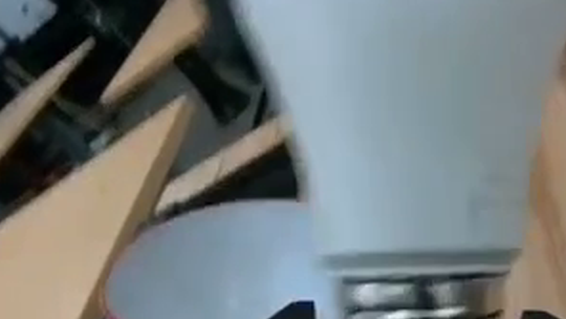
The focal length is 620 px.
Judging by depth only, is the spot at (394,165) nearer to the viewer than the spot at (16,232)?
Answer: Yes.
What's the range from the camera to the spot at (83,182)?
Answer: Approx. 109.6cm.
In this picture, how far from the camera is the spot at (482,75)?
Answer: Approx. 8.2cm.
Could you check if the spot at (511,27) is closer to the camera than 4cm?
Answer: No.
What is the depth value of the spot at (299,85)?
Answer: Approx. 9.1cm.
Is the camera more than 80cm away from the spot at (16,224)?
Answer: Yes.
